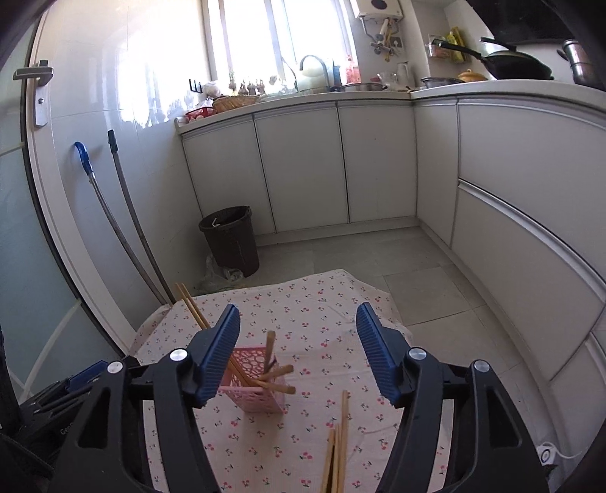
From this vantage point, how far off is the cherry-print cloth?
26.0cm

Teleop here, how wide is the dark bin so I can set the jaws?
21.8cm

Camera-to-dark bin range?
98.8cm

